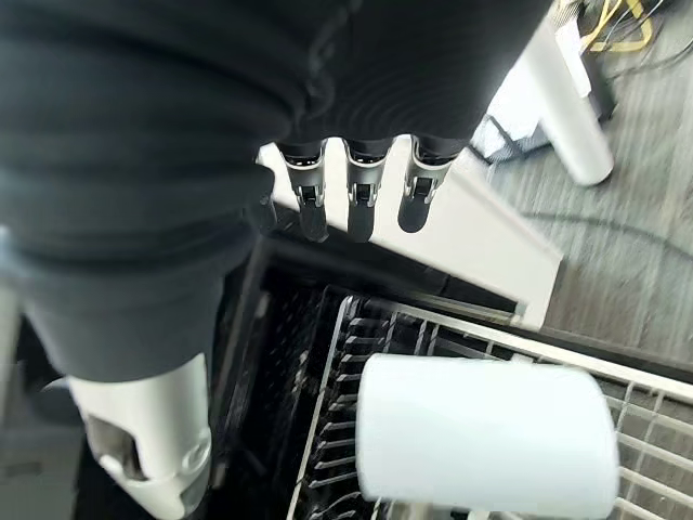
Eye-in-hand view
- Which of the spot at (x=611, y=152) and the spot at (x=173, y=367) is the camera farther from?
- the spot at (x=611, y=152)
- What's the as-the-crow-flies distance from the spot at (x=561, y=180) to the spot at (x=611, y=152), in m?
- 0.085 metres
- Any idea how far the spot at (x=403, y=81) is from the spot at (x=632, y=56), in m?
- 0.854 metres
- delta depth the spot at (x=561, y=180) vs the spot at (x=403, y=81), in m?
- 0.588 metres
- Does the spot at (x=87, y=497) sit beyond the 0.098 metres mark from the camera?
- yes
